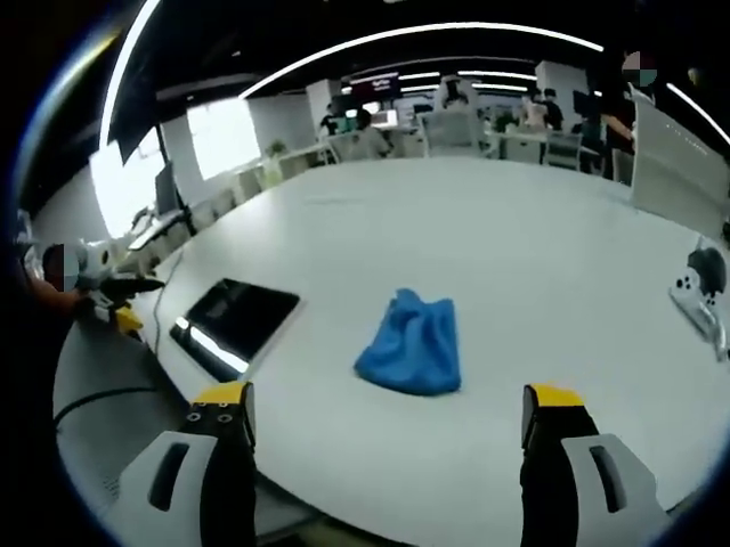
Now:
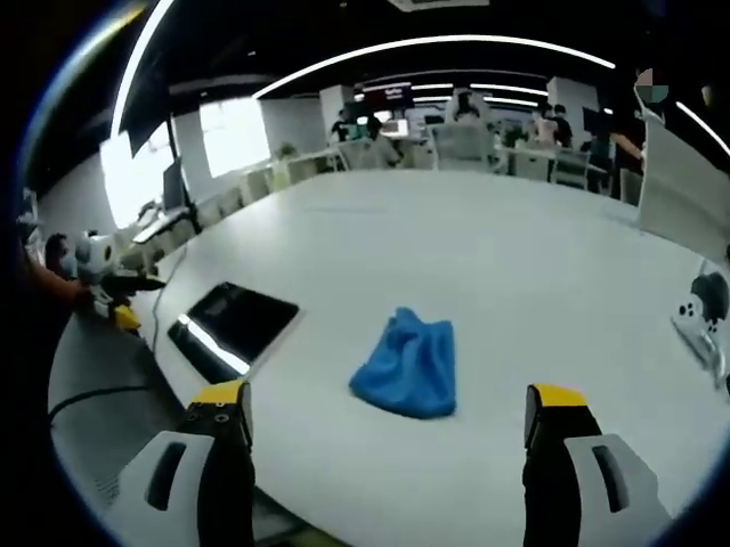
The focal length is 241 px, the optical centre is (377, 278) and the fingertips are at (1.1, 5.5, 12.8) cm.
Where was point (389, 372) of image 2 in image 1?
[393, 351]
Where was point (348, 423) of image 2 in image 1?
[354, 406]
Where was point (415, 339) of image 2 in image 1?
[417, 317]
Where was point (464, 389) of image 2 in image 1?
[469, 364]
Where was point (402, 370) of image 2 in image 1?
[405, 349]
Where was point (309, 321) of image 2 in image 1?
[310, 311]
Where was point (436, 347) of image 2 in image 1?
[438, 324]
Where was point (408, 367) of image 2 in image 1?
[412, 345]
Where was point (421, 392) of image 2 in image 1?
[426, 369]
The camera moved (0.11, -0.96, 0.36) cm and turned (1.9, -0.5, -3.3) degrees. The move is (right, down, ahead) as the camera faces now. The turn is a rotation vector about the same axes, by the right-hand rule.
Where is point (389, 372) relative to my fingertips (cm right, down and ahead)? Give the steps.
Same point in image 1: (393, 351)
Lens distortion: too large to triangulate
Depth: about 20.9 cm
Right of the camera: about 1.1 cm
Down from the camera: about 8.6 cm
From the fingertips = (right, down, depth) - fingertips = (1.1, 8.6, 20.9) - (1.1, 5.5, 12.8) = (0.0, 3.1, 8.1) cm
Between the fingers? no
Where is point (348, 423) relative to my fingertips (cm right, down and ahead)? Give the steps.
Same point in image 1: (354, 406)
Lens distortion: too large to triangulate
Depth: about 18.2 cm
Right of the camera: about -2.5 cm
Down from the camera: about 12.7 cm
From the fingertips = (right, down, depth) - fingertips = (-2.5, 12.7, 18.2) - (1.1, 5.5, 12.8) = (-3.6, 7.2, 5.4) cm
Between the fingers? no
